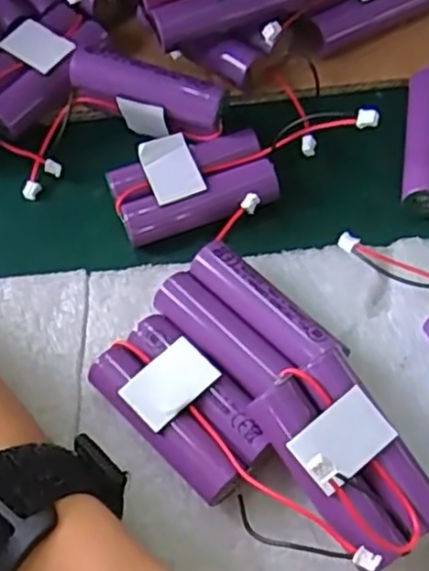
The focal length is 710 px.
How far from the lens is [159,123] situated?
1.014 ft

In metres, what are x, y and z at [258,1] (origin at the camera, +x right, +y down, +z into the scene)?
(0.019, -0.120, 0.319)

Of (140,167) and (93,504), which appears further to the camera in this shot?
(140,167)

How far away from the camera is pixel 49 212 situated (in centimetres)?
32.3

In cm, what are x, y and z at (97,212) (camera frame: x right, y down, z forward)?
(-5.1, -3.1, 31.6)

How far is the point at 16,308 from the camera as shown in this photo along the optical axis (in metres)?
0.280

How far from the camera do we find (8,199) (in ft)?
1.062

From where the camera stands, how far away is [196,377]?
0.791ft

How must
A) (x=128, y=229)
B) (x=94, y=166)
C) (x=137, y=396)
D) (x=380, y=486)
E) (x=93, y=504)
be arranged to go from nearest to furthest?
(x=93, y=504) → (x=380, y=486) → (x=137, y=396) → (x=128, y=229) → (x=94, y=166)

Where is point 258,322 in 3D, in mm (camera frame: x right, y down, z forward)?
(16, 14, 249)

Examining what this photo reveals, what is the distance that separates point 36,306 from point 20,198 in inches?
2.58

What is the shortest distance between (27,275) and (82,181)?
60 mm

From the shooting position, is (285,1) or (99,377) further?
(285,1)

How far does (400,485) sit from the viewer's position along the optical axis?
21.4 cm

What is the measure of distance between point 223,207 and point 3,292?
0.097 meters

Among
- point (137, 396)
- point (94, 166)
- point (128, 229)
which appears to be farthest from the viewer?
point (94, 166)

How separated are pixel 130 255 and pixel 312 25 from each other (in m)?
0.136

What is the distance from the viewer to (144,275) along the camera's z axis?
0.943ft

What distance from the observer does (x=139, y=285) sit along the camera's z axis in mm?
285

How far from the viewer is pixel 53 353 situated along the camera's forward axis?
0.269 meters

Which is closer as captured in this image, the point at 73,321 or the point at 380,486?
the point at 380,486

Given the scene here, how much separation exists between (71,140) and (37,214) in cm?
4.2

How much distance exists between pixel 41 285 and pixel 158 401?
0.270 ft
